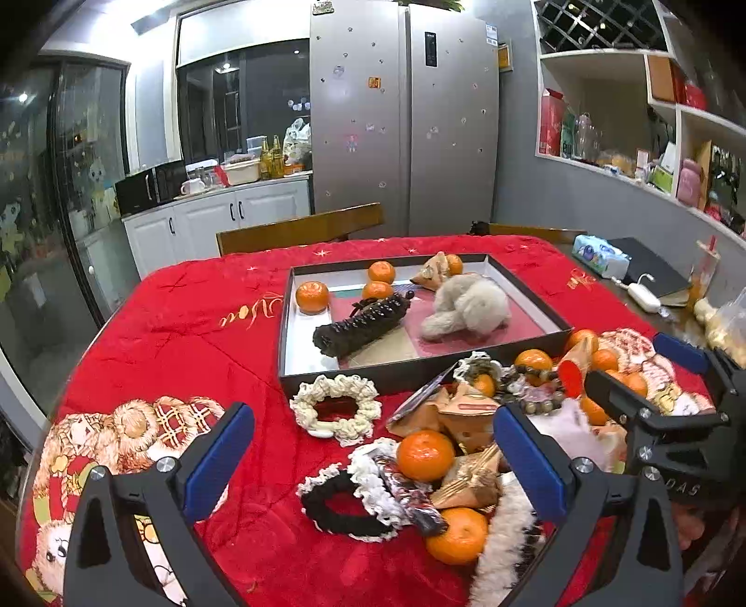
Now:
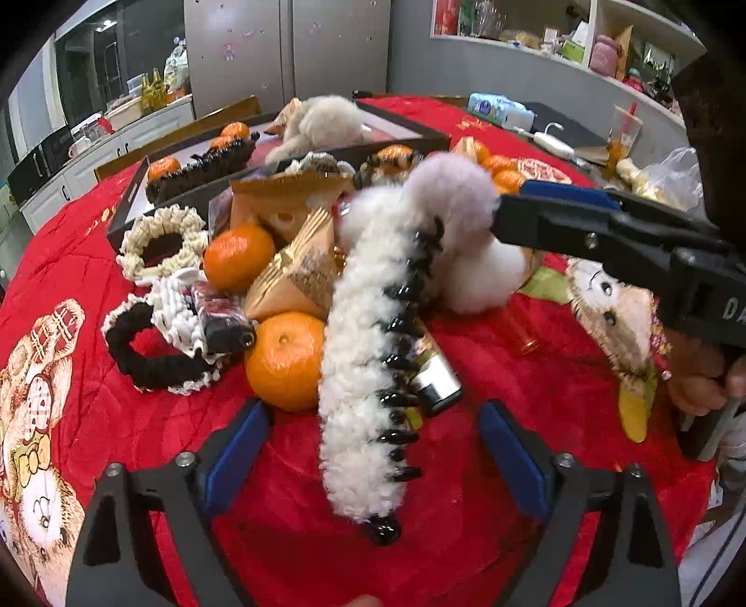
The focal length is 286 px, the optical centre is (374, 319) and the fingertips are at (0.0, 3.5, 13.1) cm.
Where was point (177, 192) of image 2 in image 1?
[346, 349]
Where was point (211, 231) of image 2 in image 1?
[387, 409]
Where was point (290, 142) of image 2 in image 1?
[445, 315]
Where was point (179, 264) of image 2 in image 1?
[355, 430]
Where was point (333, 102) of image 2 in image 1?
[487, 288]
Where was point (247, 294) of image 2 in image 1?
[436, 491]
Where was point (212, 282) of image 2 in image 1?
[403, 471]
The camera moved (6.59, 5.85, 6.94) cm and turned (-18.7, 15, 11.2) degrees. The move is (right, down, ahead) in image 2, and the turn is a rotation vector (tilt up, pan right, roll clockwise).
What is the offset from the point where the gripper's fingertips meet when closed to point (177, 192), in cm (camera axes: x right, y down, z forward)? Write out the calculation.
Match in image 1: (346, 349)
Lens distortion: too large to triangulate
Depth ≈ 17.9 cm
Right of the camera ≈ -16.4 cm
Down from the camera ≈ -10.6 cm
Offset = (right, down, depth) - fingertips = (-16.4, -10.6, 17.9) - (0.0, 3.5, 13.1) = (-16.4, -14.1, 4.8) cm
Would the fingertips close on that exact spot? no
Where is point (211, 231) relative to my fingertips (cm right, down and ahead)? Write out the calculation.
Match in image 1: (387, 409)
Lens distortion: too large to triangulate
Depth ≈ 14.6 cm
Right of the camera ≈ -9.8 cm
Down from the camera ≈ -5.3 cm
Offset = (right, down, depth) - fingertips = (-9.8, -5.3, 14.6) - (0.0, 3.5, 13.1) = (-9.8, -8.8, 1.5) cm
Would the fingertips close on that exact spot? no
